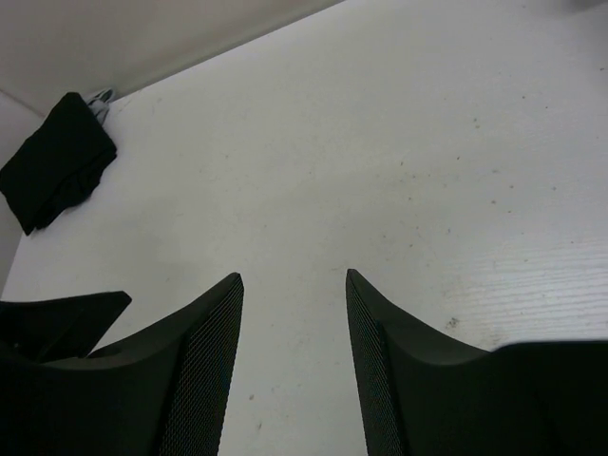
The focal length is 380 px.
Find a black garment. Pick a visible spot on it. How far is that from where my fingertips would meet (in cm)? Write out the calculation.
Where the fingertips would meet: pixel (293, 279), depth ≈ 14.9 cm
Black garment: pixel (55, 170), depth ≈ 62.1 cm
Forward = object depth - fingertip depth = 62.1 - 14.9 = 47.2 cm
Right of the fingertips ≈ -41.5 cm
Down from the fingertips ≈ -12.1 cm
Straight-line distance = √(forward² + right² + down²) = √(47.2² + (-41.5)² + (-12.1)²) = 64.0 cm
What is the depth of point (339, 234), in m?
0.377
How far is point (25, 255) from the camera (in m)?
0.643
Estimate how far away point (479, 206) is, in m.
0.323
